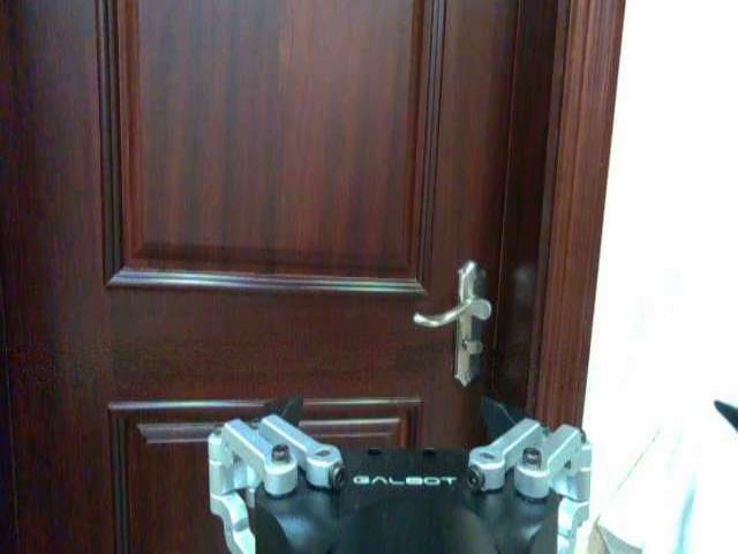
[request] Can you tell how far the spot at pixel (492,260) is from the camera?
[reply] Around 58.2 centimeters.
[request] Is it more than 24 centimeters from the camera to the spot at pixel (211,239)? (yes/no)
[reply] Yes.
[request] What distance separates the spot at pixel (680,391) from the camera?
[reply] Around 55.6 centimeters.
[request] Estimate the distance from the camera to the spot at pixel (593,186).
[reply] Around 47.9 centimeters.
[request] Please report the distance between the lens and the spot at pixel (173,407).
[reply] Around 52.2 centimeters.
[request] In this picture, how far from the camera is the spot at pixel (469,144)?
[reply] Around 55.9 centimeters.
[request] i need the depth for the spot at pixel (646,201)
[reply] Around 51.9 centimeters.
